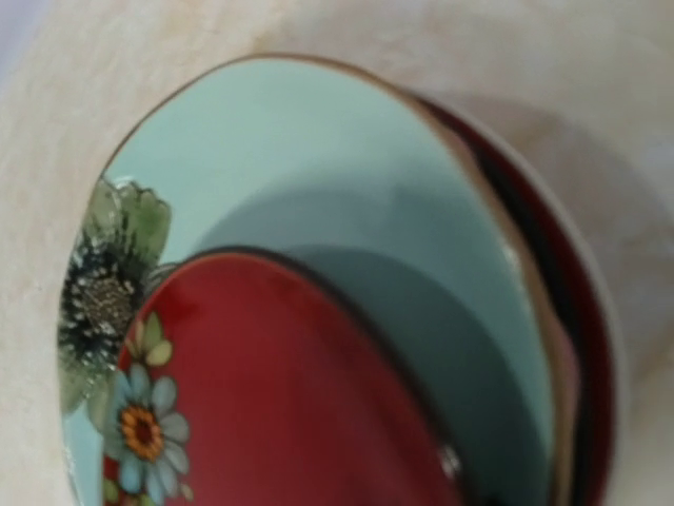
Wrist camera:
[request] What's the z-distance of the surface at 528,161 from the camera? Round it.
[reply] 16 cm
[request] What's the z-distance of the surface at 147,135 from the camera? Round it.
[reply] 17 cm
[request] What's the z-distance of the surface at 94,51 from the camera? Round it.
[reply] 34 cm
